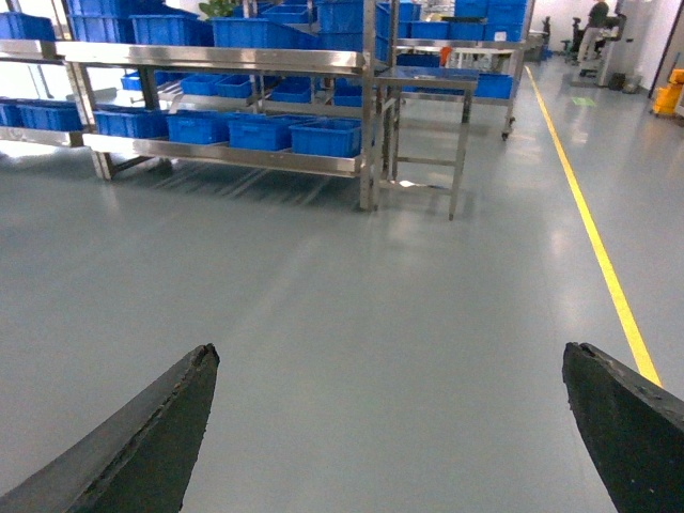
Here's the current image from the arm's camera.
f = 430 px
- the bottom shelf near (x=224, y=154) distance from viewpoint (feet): 8
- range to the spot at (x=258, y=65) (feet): 7
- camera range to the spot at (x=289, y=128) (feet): 9
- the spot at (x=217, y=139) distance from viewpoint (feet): 9
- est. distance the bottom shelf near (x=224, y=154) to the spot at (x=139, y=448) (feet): 9
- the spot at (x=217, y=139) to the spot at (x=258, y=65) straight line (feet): 2
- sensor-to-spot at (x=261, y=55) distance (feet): 7
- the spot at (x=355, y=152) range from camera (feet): 8
